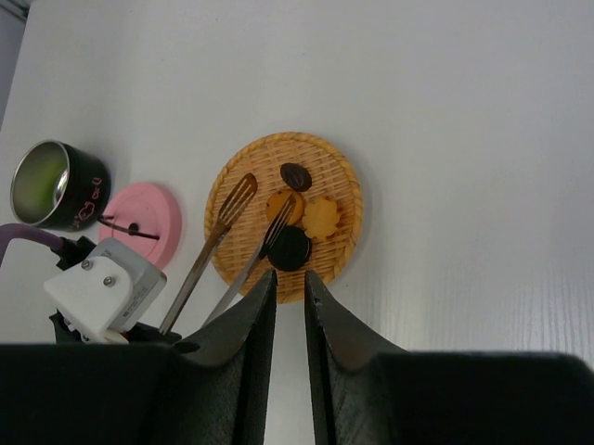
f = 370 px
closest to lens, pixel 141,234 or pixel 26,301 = pixel 141,234
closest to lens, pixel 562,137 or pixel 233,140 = pixel 562,137
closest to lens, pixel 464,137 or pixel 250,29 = pixel 464,137
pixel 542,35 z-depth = 320 millimetres
